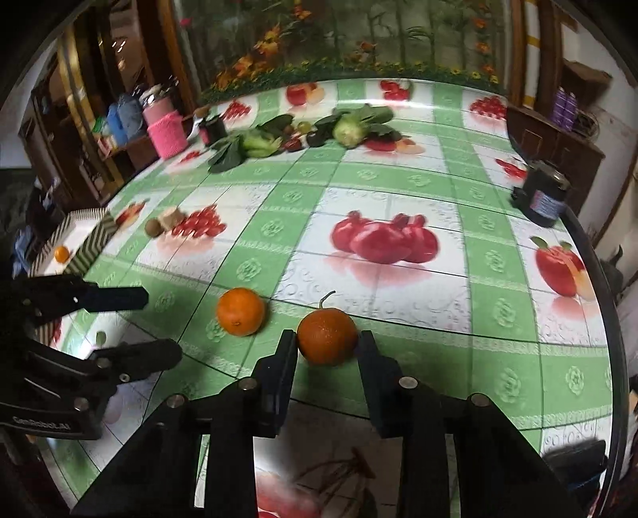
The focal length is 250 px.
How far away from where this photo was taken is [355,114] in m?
0.31

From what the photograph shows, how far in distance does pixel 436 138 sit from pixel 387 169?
16.1cm

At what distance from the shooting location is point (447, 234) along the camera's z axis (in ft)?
0.62

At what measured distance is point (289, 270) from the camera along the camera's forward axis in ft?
0.60

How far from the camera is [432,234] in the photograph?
191mm

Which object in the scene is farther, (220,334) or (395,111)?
(395,111)

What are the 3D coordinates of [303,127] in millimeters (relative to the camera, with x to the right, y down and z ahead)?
(-38, -250, 363)

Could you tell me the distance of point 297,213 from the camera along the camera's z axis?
0.23 meters

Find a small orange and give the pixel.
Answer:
(61, 254)

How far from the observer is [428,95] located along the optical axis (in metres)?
0.35

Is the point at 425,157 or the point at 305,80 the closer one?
the point at 425,157

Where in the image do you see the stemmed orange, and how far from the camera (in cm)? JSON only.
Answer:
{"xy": [327, 337], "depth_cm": 11.2}

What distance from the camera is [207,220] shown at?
0.24 meters

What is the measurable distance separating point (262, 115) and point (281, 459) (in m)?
0.61

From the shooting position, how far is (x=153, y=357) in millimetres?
99

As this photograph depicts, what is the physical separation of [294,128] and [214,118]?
18.7 cm

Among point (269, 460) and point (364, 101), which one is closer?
point (269, 460)

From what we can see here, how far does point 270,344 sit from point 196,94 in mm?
1641

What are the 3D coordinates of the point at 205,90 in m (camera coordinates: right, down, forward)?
(-0.736, -1.123, 1.048)
